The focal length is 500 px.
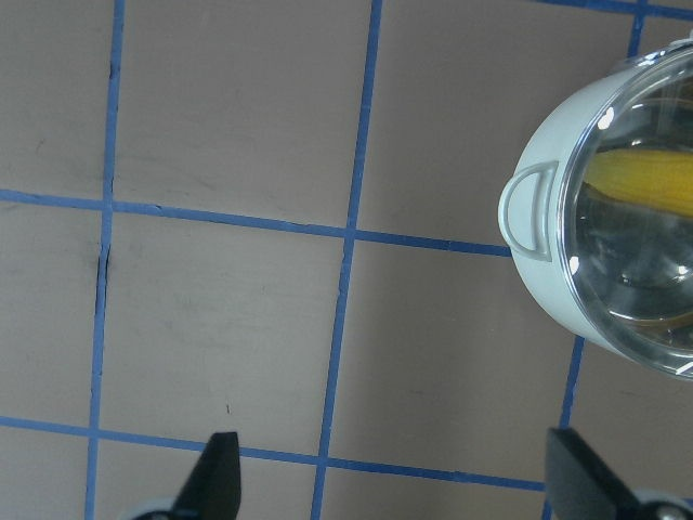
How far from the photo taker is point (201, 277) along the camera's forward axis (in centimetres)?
49.6

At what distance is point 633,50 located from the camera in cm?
46.3

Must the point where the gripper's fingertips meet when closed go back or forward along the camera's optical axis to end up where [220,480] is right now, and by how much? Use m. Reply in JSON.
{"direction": "back", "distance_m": 0.035}

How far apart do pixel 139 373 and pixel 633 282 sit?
1.584 ft

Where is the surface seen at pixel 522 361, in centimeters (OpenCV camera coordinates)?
(17.1, 10.2, 50.0)

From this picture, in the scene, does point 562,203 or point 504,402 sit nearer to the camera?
point 562,203

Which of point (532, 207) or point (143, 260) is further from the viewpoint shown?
point (143, 260)

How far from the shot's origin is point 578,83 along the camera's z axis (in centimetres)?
46.8

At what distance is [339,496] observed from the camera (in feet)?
1.71

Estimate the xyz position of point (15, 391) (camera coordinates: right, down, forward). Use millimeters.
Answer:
(-346, 137, 515)

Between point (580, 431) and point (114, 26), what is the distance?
604 millimetres

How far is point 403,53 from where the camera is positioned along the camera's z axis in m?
0.47

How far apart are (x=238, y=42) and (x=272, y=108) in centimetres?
6.8

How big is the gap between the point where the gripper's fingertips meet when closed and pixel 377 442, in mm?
376

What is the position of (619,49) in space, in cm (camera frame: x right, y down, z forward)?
(24.9, -19.5, 46.3)

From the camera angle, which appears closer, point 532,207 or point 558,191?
point 558,191

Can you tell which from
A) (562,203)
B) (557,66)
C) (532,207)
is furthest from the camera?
(557,66)

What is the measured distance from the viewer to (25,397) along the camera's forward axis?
0.52m

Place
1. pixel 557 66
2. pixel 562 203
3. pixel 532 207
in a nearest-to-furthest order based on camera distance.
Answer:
pixel 562 203 < pixel 532 207 < pixel 557 66

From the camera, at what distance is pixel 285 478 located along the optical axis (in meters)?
0.52

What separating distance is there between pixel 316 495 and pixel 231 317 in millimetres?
207

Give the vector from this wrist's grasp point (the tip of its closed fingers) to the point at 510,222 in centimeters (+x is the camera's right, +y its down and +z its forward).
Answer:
(11.5, -8.7, 23.7)

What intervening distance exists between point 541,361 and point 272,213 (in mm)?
305

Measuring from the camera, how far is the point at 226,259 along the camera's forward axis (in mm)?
493

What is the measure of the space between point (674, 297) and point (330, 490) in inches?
14.93

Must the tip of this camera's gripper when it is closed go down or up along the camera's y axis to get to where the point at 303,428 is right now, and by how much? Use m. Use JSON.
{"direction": "down", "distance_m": 0.115}

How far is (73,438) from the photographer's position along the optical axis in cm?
51.9
